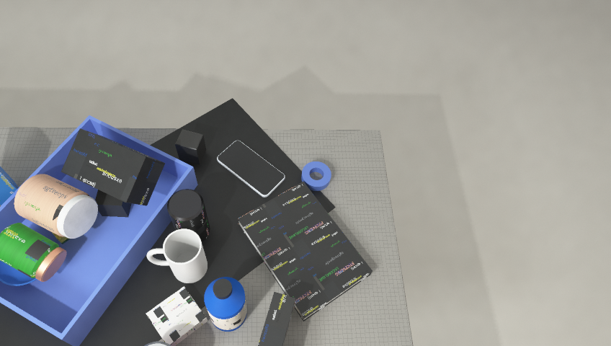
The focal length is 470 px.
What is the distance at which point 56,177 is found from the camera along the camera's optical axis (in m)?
0.97

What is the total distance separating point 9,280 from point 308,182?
0.60 m

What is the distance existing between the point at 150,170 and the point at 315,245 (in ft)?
1.14

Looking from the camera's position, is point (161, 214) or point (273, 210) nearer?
point (161, 214)

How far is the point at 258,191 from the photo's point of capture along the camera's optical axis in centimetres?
100.7

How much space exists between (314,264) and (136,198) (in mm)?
359

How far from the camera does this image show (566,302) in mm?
1585

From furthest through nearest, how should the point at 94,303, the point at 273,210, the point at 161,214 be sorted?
the point at 273,210 > the point at 161,214 > the point at 94,303

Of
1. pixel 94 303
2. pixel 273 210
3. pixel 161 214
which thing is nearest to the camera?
pixel 94 303

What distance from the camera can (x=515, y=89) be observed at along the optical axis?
2.06 m

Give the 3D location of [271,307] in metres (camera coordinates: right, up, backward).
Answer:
(-0.057, -0.230, -0.801)

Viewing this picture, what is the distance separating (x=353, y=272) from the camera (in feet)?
3.00

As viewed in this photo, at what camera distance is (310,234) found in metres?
0.95

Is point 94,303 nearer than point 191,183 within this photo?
Yes

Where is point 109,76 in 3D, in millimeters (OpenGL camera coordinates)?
(-805, 396, -1926)

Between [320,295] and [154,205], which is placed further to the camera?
[154,205]

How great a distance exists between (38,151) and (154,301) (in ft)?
1.45

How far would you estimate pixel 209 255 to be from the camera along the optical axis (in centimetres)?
93.5

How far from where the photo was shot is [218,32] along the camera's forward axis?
2.10m

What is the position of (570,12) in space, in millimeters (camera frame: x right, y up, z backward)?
(1336, 809, -2361)

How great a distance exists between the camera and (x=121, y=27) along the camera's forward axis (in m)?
2.07

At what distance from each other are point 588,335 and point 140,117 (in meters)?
1.77

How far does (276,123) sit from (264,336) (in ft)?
3.91
